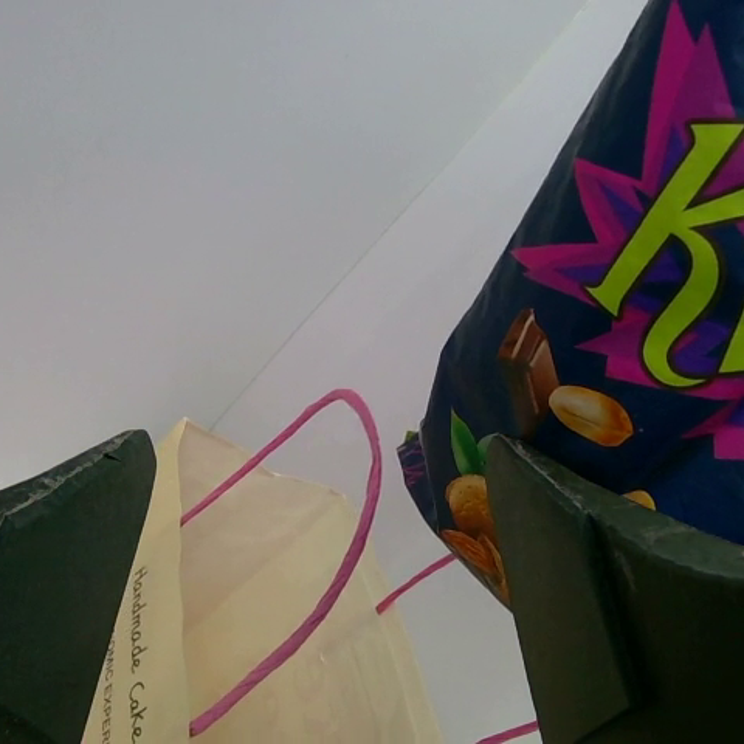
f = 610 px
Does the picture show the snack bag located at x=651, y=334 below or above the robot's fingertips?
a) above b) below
a
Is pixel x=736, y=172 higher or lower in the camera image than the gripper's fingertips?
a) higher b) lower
a
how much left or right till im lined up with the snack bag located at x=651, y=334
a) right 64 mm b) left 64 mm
a
